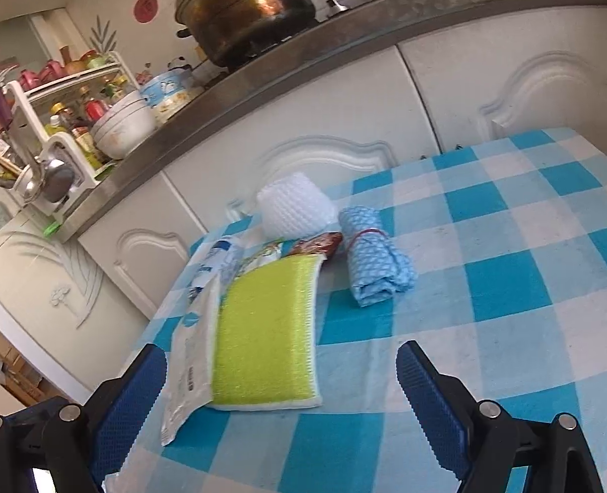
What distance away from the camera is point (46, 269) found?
0.623 metres

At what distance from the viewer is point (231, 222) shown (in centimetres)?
52.4

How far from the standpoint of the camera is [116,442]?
0.063 metres

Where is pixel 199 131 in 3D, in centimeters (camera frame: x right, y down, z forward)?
(-14.8, -16.9, 41.2)

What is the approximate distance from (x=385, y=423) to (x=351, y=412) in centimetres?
2.3

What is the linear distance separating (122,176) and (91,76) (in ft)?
1.474

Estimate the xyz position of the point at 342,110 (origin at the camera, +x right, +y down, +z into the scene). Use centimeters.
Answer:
(5.2, -17.6, 37.3)

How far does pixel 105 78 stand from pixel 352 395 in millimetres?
931

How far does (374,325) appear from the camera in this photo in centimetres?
21.2

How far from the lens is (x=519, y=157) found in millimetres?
280

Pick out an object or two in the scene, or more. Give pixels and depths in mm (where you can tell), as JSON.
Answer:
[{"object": "rolled blue cloth", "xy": [376, 257], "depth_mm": 215}, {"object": "red snack wrapper", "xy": [316, 244], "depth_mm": 293}, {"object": "white foam net", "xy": [295, 204]}, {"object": "green sponge", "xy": [267, 332], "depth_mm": 210}]

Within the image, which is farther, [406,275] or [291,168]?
[291,168]

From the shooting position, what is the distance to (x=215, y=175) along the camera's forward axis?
47.2 cm

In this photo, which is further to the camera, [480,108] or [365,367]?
[480,108]

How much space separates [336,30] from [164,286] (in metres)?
0.632

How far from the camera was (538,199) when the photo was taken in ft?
0.724

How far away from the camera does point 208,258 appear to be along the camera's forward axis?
1.108ft

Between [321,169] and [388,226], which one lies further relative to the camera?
[321,169]
